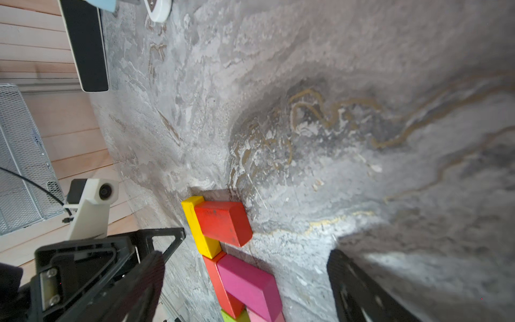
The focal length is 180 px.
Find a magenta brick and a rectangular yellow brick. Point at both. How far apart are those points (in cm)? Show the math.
Magenta brick: pixel (249, 283), depth ≈ 14.3 cm
Rectangular yellow brick: pixel (208, 246), depth ≈ 18.2 cm
Gap in the image plane ≈ 4.2 cm
Depth gap = 18.2 − 14.3 = 3.9 cm
Straight-line distance = √(gap in the image plane² + depth gap²) = √(4.2² + 3.9²) = 5.7 cm
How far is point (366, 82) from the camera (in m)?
0.067
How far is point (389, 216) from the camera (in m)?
0.075
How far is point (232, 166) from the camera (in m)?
0.139
